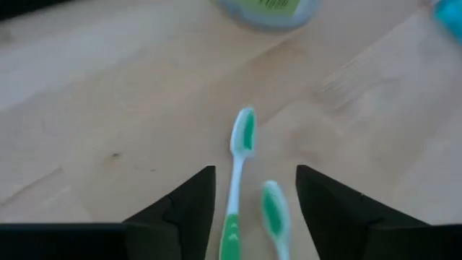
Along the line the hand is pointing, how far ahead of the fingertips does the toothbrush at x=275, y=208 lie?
approximately 2.3 centimeters
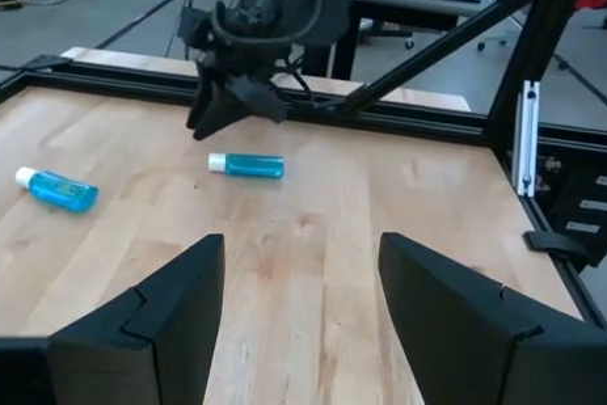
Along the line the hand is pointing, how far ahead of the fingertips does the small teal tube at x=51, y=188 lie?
approximately 31.5 centimeters
